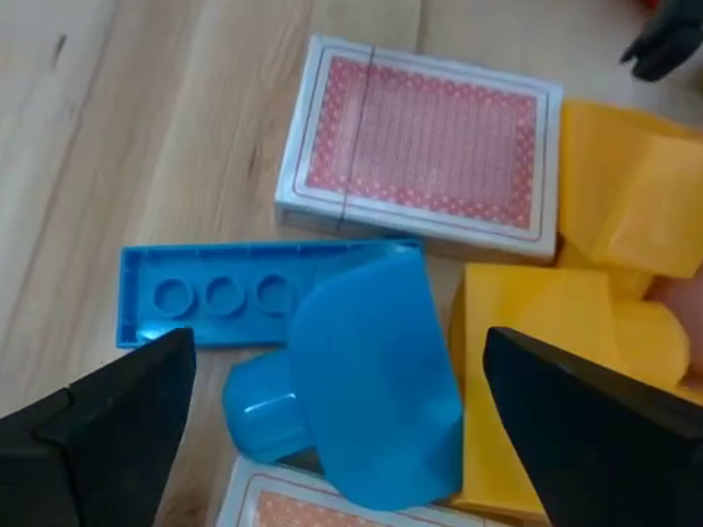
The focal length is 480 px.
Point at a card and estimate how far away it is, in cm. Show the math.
Location: (421, 158)
Edge pixels: (292, 124), (556, 175)
Span in the image = sqrt((556 - 292)^2 + (175 - 124)^2) = 269 px
True span: about 9.0 cm
Depth = focal length * true span / span in the image = 480 * 9.0 / 269 = 16.1 cm
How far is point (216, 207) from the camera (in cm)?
16.9
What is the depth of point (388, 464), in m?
0.117
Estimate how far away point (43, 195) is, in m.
0.167
